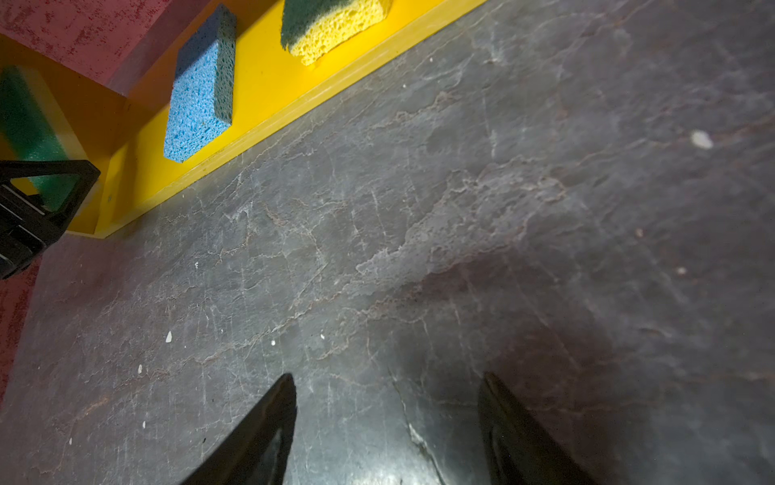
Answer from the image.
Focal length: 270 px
In the tool frame, what's the up-or-down component of the offset to the blue sponge from the tool axis? A rough figure will do. Reply in plain English. For the arm to point straight at the blue sponge, its up/down shift in the gripper's own frame is 80 mm up.
Should you shift left or right to be lined up with the blue sponge? Reply in plain English. Horizontally, the blue sponge is offset from the gripper to the left.
How far forward is the blue sponge, measured from the fingertips along where the gripper points? A rough figure will do. Reply in plain English. Along the tool axis, the blue sponge sits beyond the tool tip by 179 mm.
